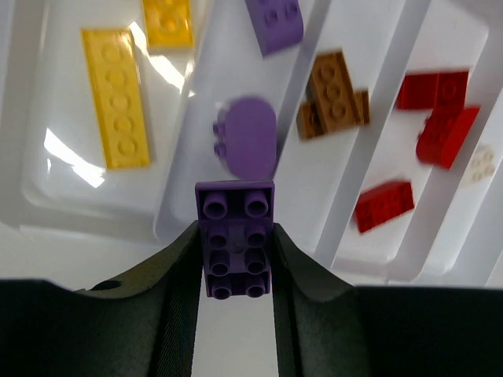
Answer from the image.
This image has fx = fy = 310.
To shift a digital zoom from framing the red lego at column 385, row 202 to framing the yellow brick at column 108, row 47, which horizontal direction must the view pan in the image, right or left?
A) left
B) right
A
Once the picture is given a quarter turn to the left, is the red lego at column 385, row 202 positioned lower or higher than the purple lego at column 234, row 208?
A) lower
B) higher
B
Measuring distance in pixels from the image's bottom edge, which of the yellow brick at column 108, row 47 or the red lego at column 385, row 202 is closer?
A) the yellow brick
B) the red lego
B
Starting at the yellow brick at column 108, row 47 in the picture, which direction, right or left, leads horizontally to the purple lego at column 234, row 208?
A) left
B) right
B
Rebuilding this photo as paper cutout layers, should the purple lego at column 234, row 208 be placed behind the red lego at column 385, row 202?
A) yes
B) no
B
